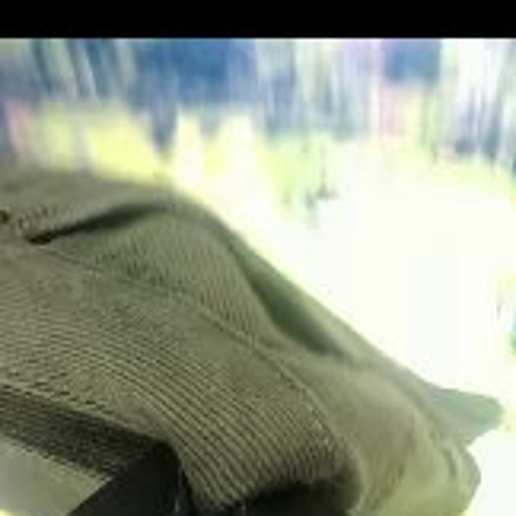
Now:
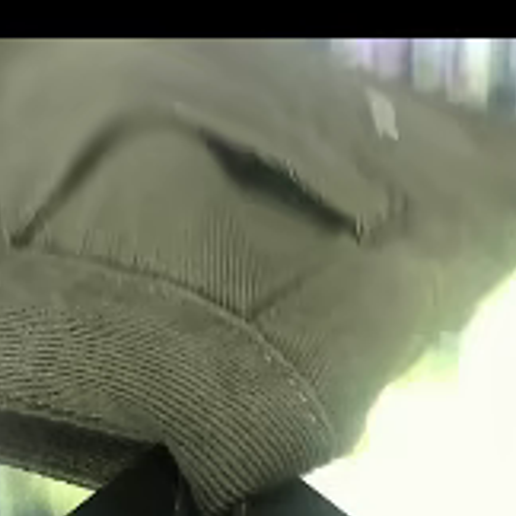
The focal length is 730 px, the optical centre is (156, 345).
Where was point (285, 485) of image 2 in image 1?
on the gripper
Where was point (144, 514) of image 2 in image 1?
on the gripper
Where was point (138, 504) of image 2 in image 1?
on the gripper
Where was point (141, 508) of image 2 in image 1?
on the gripper
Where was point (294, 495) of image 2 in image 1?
on the gripper
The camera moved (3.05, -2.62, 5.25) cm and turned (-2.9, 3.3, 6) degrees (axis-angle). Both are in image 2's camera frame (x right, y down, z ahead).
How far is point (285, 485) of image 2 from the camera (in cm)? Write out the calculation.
Same point in image 1: it moves with the camera, so can't triangulate
Estimated depth ≈ 12.9 cm
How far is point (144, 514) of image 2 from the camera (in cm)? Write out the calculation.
Same point in image 1: it moves with the camera, so can't triangulate
Estimated depth ≈ 11.7 cm
